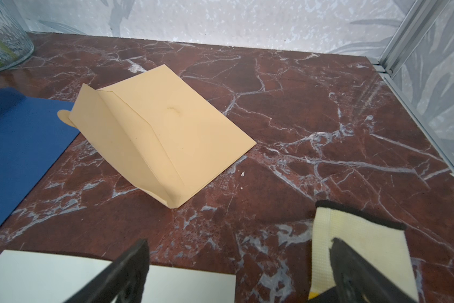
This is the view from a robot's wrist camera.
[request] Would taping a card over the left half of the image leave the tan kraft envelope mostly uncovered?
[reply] No
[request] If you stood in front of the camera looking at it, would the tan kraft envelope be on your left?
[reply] No
